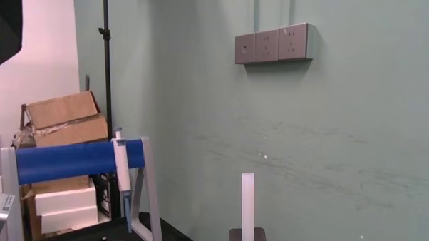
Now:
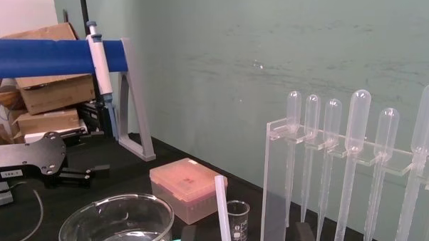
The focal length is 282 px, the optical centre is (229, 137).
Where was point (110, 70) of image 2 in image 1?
[130, 167]
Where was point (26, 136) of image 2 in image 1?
[37, 196]
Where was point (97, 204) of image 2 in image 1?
out of view
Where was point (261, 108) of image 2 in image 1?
[265, 194]
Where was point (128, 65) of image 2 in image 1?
[145, 161]
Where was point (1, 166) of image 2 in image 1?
out of view
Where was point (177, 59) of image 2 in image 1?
[187, 136]
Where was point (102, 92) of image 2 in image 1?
[121, 189]
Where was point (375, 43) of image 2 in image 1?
[368, 153]
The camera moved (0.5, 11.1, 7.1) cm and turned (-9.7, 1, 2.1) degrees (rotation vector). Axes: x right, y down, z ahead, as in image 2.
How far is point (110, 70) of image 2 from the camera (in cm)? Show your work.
In image 1: (130, 167)
Lens distortion: small
With the camera's turn undone = (130, 167) rotated by (9.7, -1, -2.1) degrees = (125, 123)
Shift in y = 123 − 70 = 53 px
Pixels from centre = 123 − 137 = -14 px
Depth = (focal length × move down − pixels from centre × move ahead) / shift = (282 × 11.1 − (-14) × 7.1) / 53 = (3130.2 − (-99.4)) / 53 = 3229.6 / 53 = 60.9 cm
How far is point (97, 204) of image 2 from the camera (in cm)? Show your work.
In image 1: out of view, so can't triangulate
Depth ≈ 27.7 cm
